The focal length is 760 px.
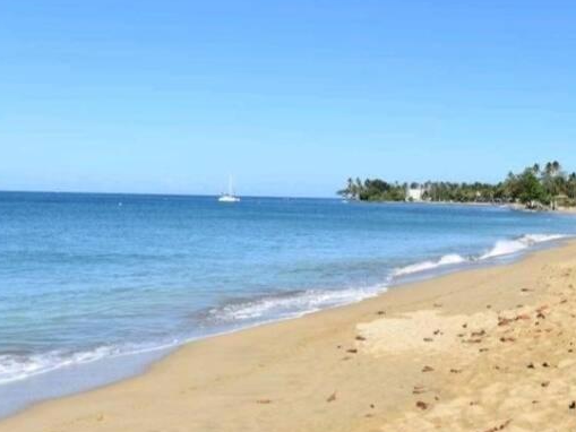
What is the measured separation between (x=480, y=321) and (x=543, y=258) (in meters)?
17.4

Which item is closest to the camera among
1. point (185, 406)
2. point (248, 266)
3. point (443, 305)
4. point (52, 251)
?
point (185, 406)

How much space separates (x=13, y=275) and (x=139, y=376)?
16.6m

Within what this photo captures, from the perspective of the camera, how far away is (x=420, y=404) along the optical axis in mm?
7814

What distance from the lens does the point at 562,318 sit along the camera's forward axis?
12.3 m

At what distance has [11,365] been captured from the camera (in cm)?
1231

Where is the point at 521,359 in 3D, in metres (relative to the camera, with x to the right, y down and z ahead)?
(2.98, 1.83, 9.53)

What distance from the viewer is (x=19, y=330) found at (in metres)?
15.5

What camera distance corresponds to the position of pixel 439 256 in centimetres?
3525

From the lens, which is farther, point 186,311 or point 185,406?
point 186,311

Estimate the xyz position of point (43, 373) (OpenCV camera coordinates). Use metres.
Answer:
(-3.54, 2.30, 11.68)

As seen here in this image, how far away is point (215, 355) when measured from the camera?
41.1 feet

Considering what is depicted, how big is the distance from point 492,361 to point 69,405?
17.2 feet

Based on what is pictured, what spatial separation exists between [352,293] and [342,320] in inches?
224

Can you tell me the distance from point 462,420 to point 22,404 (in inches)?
222

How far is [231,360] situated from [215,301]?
8.04 m

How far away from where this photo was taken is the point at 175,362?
39.8 feet

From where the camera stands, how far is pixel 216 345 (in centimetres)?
1348

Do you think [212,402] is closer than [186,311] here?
Yes

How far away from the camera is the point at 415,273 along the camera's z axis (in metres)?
26.7

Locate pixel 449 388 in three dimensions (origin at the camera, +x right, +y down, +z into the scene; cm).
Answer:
(183, 194, 848)

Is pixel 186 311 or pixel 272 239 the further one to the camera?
pixel 272 239

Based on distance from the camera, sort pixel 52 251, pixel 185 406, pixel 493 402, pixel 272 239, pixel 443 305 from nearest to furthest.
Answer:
pixel 493 402 → pixel 185 406 → pixel 443 305 → pixel 52 251 → pixel 272 239
